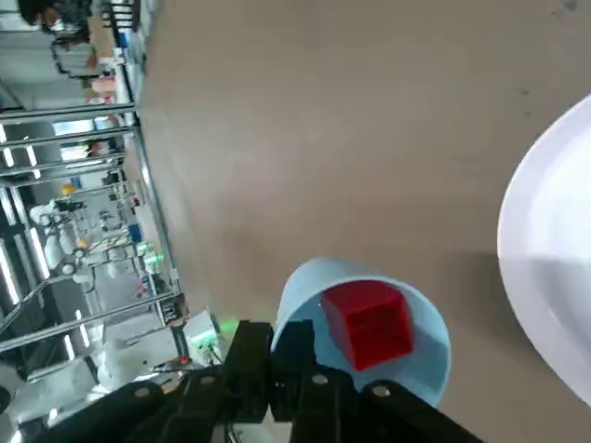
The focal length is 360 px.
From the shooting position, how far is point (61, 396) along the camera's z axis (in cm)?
107.1

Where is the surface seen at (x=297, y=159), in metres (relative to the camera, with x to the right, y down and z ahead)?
(0.002, -0.078, 0.454)

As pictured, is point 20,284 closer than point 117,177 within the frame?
Yes

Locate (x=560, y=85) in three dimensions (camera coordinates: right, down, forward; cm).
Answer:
(13.7, -7.0, 18.3)

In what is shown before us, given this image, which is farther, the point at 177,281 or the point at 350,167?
the point at 177,281

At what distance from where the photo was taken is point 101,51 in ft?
6.613

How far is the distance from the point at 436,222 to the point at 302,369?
20.4cm

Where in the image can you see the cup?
(302,282)

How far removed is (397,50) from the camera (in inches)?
10.69

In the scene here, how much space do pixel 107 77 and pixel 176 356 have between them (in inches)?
93.29

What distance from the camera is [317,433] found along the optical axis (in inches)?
3.07

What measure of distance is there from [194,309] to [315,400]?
5.670ft

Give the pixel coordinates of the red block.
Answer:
[368,322]

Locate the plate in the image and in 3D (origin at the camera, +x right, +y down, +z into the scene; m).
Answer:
[547, 269], at (0.143, 0.027, 0.200)

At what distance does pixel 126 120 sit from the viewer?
2.361 meters

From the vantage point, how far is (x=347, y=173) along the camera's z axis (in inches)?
14.46

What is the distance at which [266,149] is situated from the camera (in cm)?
52.8

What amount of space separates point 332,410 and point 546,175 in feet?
0.571

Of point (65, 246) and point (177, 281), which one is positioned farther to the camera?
point (65, 246)

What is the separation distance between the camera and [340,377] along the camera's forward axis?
105mm
